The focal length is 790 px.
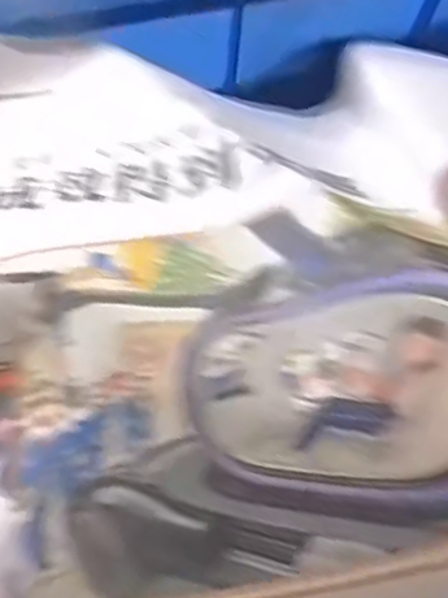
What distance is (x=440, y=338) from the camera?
0.229 m

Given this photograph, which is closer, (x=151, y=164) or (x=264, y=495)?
(x=264, y=495)

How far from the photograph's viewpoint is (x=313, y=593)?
0.755 feet

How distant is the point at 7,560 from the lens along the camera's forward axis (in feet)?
0.785

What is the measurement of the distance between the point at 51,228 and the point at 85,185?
0.92 inches

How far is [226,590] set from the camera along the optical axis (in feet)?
0.760

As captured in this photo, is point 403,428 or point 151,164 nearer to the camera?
point 403,428

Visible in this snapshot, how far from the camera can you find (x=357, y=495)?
225 mm

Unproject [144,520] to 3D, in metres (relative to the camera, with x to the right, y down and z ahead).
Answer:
(-0.024, 0.066, 0.233)

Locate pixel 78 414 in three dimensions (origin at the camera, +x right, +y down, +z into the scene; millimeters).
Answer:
(-45, 35, 238)

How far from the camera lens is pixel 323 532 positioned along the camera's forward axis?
0.742 feet

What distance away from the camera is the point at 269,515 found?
0.747 feet

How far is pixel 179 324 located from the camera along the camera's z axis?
239 mm

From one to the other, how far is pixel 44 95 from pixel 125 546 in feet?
0.586

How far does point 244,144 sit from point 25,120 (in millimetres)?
90

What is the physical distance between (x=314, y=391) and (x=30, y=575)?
103 mm

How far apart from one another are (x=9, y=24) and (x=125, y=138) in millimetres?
87

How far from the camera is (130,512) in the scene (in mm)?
234

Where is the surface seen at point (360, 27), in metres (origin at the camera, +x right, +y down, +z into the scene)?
(0.066, -0.135, 0.404)

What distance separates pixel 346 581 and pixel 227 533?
0.035 meters
